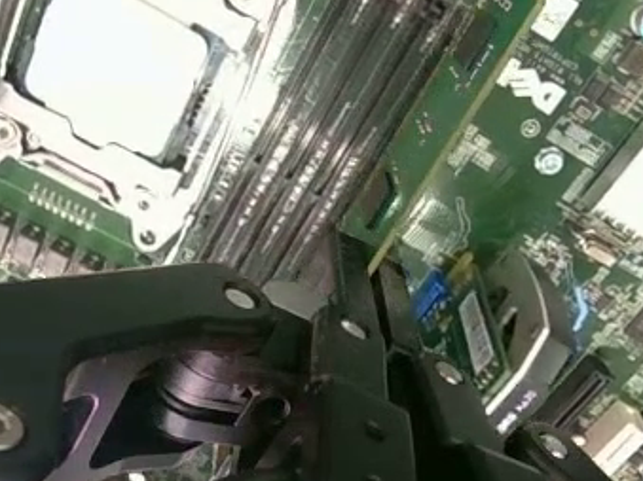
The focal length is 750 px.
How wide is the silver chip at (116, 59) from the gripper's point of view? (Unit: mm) About 45 mm
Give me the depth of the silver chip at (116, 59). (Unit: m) About 0.206 m
